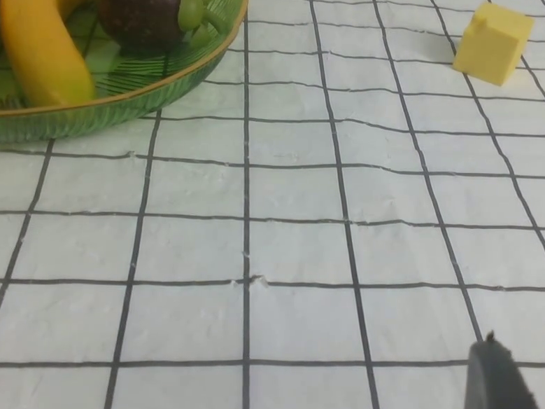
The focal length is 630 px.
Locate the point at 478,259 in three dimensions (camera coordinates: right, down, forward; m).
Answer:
(0.096, 0.025, 0.289)

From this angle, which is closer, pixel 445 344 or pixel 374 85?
pixel 445 344

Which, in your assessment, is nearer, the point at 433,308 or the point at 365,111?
the point at 433,308

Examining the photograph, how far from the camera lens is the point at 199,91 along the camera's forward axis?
374mm

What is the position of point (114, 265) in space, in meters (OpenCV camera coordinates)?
(-0.067, 0.026, 0.272)

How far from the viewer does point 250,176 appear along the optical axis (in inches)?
12.64

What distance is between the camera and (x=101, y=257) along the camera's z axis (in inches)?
10.84

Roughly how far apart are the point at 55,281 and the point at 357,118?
189 millimetres

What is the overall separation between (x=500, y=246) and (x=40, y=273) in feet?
0.68

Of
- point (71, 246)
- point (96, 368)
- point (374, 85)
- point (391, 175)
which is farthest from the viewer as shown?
point (374, 85)

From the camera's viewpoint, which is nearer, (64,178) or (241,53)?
(64,178)

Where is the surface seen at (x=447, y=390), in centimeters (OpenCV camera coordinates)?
(6.7, 7.1, 23.6)

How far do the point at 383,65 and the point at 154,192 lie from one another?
187mm

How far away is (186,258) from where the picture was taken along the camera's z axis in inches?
10.93

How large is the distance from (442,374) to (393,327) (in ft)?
0.09

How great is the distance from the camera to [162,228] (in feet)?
0.95

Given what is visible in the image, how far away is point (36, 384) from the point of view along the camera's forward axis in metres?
0.23

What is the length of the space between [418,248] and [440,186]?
0.163ft

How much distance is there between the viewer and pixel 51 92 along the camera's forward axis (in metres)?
0.32

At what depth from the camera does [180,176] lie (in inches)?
12.50

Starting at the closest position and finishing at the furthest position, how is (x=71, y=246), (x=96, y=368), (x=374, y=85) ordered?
(x=96, y=368) → (x=71, y=246) → (x=374, y=85)

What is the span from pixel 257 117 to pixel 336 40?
10.7 cm

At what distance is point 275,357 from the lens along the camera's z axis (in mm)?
243
